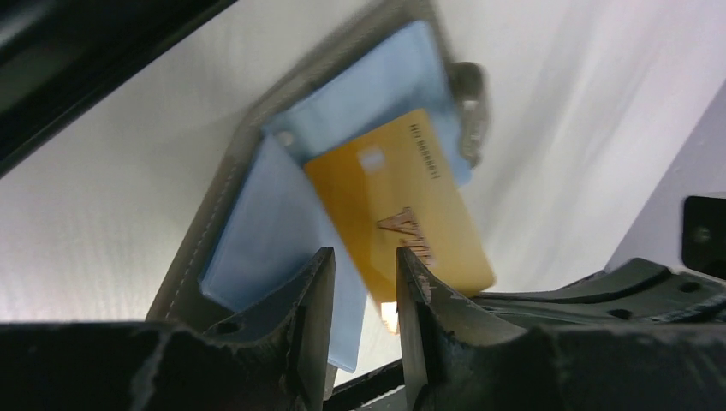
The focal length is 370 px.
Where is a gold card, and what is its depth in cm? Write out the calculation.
Position in the image: (386, 188)
Edge pixels: (347, 248), (459, 195)
Size in the image = sqrt((459 - 347)**2 + (248 - 195)**2) = 124 px
True size ~ 5.2 cm
Depth = focal length * true size / size in the image = 370 * 5.2 / 124 = 15.5 cm
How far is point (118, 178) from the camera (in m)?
0.117
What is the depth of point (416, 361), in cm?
8.4
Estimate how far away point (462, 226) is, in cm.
15.7
